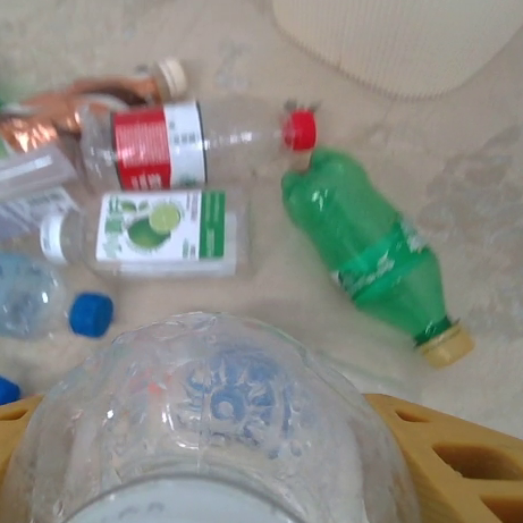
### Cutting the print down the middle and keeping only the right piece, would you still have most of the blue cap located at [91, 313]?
No.

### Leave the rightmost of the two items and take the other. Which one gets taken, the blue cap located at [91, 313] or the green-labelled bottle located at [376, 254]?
The blue cap.

